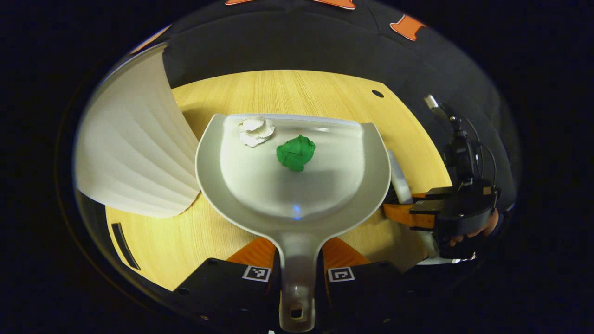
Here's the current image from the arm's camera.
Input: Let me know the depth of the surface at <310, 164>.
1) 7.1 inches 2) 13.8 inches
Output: 1
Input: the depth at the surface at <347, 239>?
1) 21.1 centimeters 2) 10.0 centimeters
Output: 1
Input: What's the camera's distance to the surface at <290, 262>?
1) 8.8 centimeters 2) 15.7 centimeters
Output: 1
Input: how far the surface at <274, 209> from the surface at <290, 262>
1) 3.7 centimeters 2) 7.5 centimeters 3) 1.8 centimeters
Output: 2
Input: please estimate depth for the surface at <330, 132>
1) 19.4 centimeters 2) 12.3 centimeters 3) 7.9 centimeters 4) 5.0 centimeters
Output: 1
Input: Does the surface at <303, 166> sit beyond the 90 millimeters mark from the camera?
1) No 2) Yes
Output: 2
